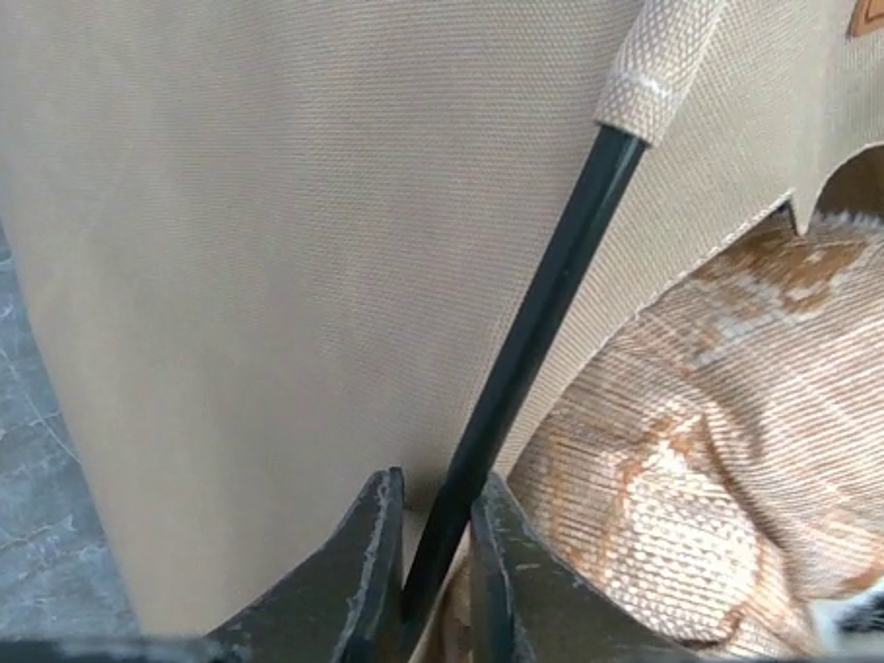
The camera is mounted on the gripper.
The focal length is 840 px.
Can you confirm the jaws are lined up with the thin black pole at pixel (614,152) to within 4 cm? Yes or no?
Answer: no
